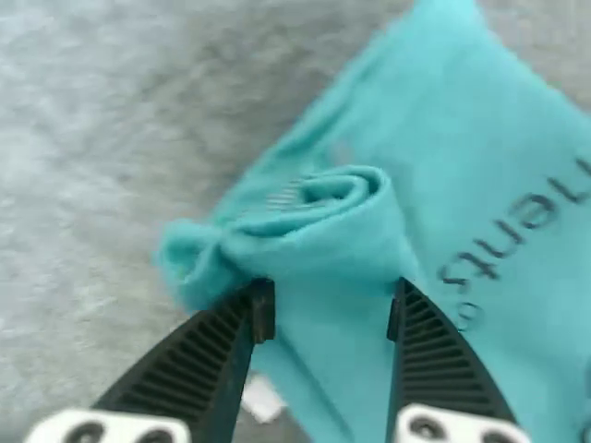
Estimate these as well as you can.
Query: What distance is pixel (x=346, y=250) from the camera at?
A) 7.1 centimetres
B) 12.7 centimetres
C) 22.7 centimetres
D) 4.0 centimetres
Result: B)
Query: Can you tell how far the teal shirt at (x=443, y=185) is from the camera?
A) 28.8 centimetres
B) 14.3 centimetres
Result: B)
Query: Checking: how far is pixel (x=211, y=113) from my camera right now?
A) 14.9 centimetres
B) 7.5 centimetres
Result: A)
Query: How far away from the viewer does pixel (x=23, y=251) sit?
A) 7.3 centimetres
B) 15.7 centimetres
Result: B)
